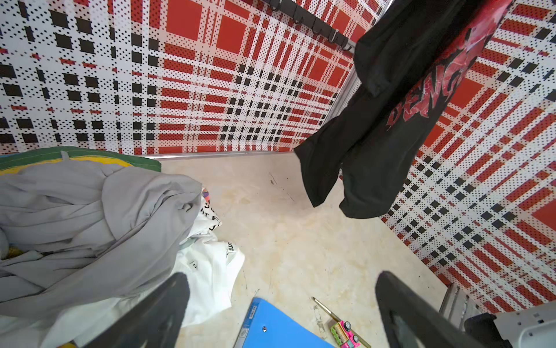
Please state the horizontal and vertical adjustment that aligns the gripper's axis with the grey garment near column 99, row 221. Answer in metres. 0.256 left / 0.094 down
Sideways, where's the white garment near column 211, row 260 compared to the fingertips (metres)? 0.125 left
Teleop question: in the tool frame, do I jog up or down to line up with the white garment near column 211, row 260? down
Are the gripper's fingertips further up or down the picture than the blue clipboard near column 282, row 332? up
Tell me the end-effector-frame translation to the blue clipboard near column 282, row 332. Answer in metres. 0.004 right / 0.314 down / 0.134 forward
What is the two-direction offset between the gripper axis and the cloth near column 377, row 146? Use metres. 0.170 right / 0.027 down
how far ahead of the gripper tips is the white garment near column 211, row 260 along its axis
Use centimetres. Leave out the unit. 19.2
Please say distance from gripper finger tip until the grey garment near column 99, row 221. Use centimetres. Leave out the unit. 31.6
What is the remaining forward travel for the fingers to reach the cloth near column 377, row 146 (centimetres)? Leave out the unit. 25.8
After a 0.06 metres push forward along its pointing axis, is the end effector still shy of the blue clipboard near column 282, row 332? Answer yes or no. yes
